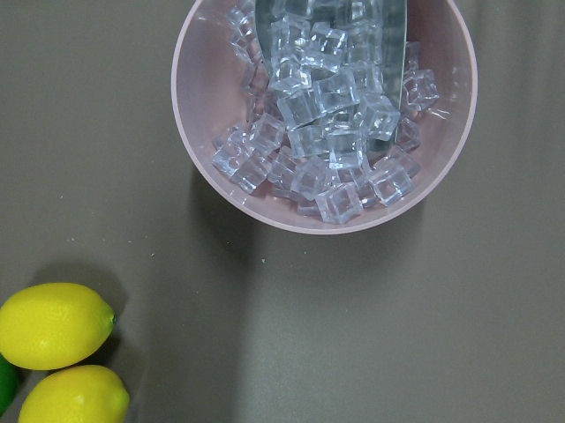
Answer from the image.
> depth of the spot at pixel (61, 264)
36.6 cm.
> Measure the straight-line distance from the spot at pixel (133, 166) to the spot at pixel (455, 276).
30.1 cm.
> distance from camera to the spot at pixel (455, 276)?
35.5 cm.
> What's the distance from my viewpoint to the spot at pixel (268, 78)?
31.3 cm.
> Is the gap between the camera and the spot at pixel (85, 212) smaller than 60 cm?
Yes.
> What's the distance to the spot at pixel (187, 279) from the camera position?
36.3 cm.
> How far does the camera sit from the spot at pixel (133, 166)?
36.7 cm.
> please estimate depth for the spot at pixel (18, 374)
34.9 cm.
